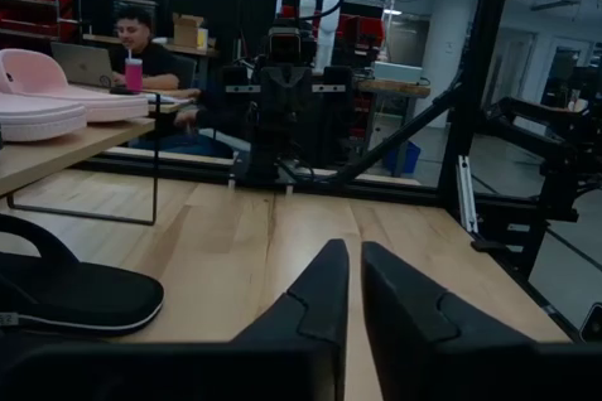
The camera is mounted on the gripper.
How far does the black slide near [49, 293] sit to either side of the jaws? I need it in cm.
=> I'd say 25.1 cm to the left.
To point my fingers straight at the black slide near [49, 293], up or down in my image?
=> It has to go down to point at the black slide near [49, 293].
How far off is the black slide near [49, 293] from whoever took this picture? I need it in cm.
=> 36.3 cm or so.
